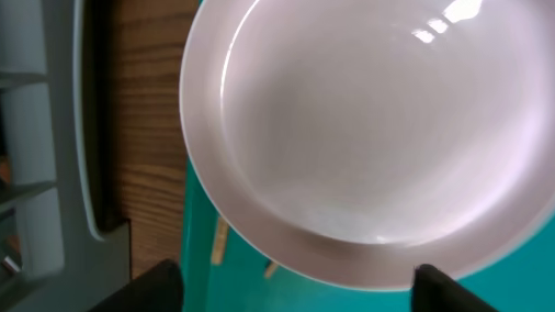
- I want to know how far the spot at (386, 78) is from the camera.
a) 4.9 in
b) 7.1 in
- b
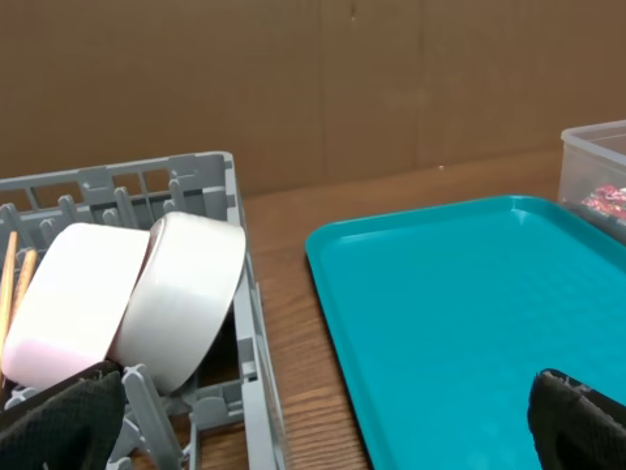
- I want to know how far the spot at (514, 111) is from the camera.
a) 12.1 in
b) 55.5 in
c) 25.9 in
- c
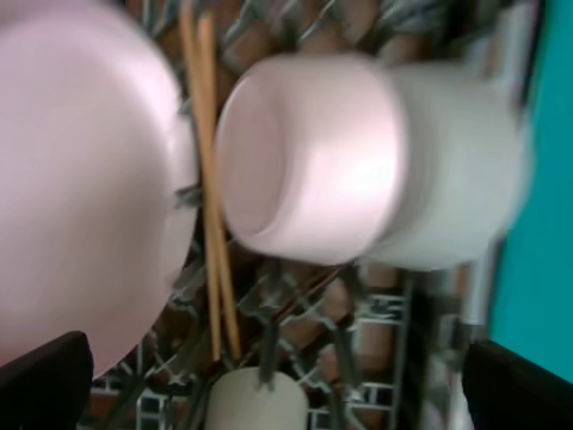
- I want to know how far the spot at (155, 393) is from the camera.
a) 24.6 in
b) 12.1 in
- b
